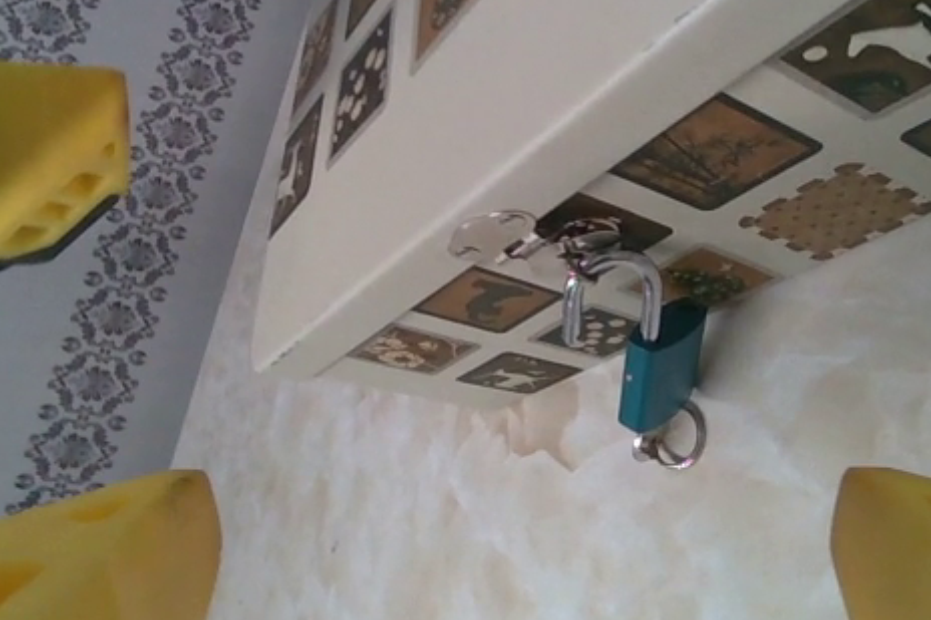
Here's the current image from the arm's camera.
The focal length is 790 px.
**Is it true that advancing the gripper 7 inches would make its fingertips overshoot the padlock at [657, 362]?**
Yes.

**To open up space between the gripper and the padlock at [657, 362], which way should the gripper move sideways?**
Left.

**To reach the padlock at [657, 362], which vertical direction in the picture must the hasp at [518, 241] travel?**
Down.

